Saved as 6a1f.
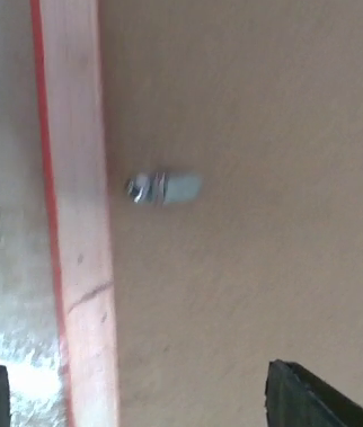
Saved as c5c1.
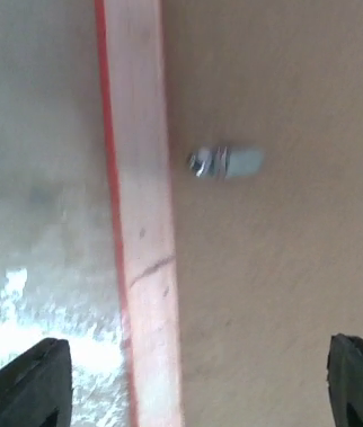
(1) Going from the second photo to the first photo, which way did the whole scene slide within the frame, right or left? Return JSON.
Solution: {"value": "left"}
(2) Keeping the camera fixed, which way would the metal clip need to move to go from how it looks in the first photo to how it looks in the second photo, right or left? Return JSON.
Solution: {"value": "right"}
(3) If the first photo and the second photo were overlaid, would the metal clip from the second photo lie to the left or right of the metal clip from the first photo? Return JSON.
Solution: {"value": "right"}
